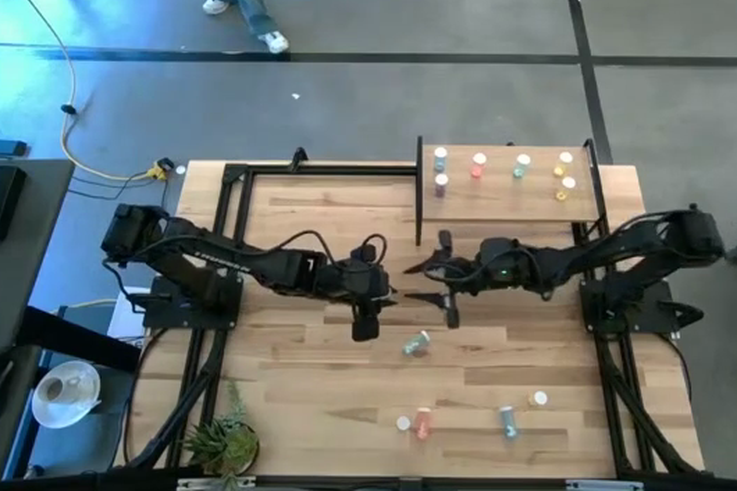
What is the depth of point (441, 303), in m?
0.81
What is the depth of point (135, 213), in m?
0.68
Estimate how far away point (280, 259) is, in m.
0.75
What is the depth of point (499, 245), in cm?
73.9
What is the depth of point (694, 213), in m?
0.70
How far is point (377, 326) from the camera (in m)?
0.84
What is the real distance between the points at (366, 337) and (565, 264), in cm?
38.1
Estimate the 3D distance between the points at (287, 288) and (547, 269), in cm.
45.0
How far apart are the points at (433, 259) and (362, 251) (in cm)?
15.1
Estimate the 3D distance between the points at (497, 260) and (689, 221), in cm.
30.1
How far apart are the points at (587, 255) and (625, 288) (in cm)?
20.6
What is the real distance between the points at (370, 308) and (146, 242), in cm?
39.6
